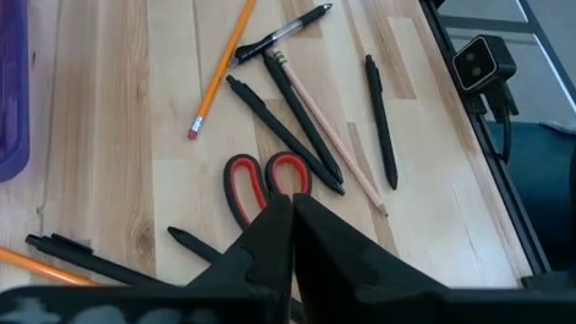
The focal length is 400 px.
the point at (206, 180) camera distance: 12.3 inches
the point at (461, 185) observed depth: 15.2 inches
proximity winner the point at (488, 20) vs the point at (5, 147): the point at (5, 147)
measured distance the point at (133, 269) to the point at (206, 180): 3.3 inches
